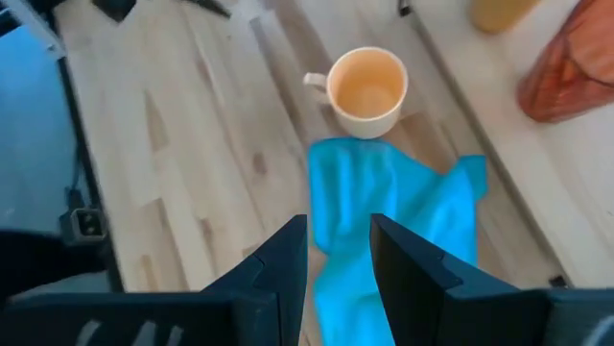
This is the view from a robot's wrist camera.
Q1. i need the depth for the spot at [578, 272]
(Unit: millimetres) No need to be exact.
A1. 315 millimeters

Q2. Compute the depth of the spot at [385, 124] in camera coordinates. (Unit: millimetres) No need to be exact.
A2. 368 millimeters

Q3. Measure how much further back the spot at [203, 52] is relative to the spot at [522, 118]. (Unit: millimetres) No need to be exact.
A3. 146 millimeters

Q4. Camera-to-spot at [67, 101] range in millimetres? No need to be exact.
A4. 530 millimeters

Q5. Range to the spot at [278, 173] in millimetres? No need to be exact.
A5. 438 millimeters

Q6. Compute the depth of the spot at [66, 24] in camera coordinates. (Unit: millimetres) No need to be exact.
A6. 560 millimeters

